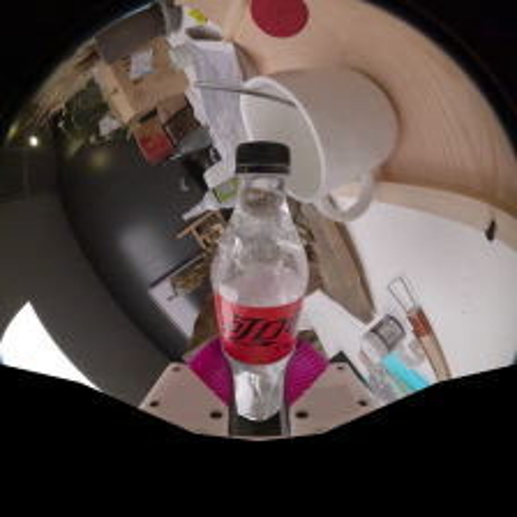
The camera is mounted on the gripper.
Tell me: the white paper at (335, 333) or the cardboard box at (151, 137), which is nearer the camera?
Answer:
the white paper
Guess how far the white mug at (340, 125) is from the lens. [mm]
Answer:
73 mm
